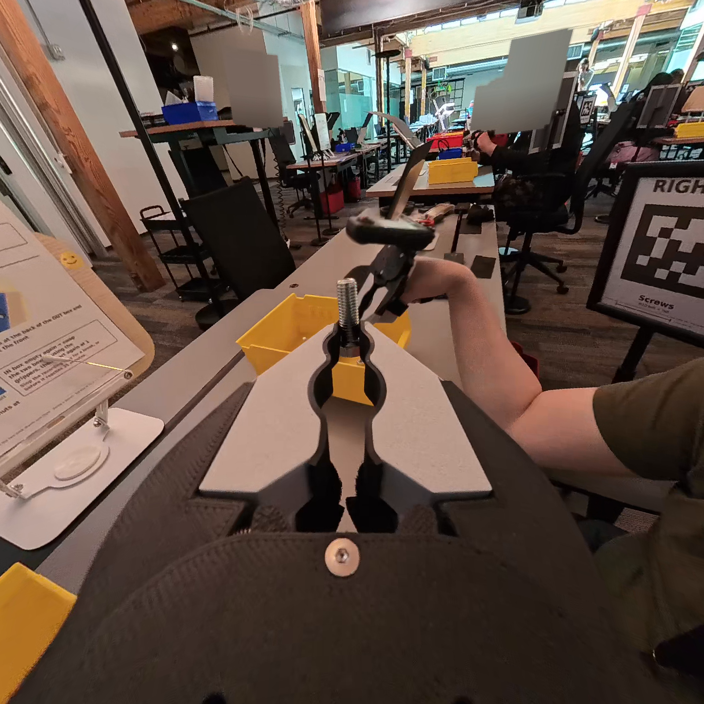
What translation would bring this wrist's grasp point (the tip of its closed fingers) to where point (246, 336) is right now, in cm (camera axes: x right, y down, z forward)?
(-20.8, -1.7, 43.3)

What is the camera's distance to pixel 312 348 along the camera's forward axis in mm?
112

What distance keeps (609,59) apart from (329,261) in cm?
664.7

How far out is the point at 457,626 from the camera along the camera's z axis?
0.04 m

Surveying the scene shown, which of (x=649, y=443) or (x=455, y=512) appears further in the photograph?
(x=649, y=443)

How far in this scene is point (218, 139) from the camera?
2.11 metres

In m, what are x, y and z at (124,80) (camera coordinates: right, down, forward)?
(-1.119, -1.333, 1.450)

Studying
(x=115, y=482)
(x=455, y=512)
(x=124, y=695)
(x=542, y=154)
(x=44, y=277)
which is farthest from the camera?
(x=542, y=154)

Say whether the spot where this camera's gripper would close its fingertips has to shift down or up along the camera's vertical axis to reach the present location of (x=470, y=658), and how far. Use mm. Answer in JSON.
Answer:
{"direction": "down", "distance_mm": 56}

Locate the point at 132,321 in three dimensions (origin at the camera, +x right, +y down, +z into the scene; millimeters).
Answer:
(-361, -50, 485)

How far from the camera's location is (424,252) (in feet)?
4.00

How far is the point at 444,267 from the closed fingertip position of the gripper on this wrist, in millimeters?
335

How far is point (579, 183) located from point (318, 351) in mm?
2407

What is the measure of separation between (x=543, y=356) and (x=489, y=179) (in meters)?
1.08

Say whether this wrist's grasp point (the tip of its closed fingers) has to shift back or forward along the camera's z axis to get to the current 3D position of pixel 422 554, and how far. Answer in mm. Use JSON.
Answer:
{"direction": "back", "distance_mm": 102}

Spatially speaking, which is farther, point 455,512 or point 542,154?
point 542,154

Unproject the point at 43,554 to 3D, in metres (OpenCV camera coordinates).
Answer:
(-0.406, 0.267, 0.389)

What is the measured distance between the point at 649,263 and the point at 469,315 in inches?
18.70

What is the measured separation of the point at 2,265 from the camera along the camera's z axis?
368mm

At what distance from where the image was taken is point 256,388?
3.68 inches

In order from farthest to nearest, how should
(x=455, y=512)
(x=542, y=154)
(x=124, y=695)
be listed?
(x=542, y=154) > (x=455, y=512) > (x=124, y=695)

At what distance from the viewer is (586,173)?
174.6cm

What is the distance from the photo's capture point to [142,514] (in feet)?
0.20

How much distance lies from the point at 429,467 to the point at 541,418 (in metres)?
0.39

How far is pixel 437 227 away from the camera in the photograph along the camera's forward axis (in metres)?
1.48

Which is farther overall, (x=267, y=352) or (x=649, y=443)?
(x=267, y=352)

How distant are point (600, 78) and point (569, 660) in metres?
7.29
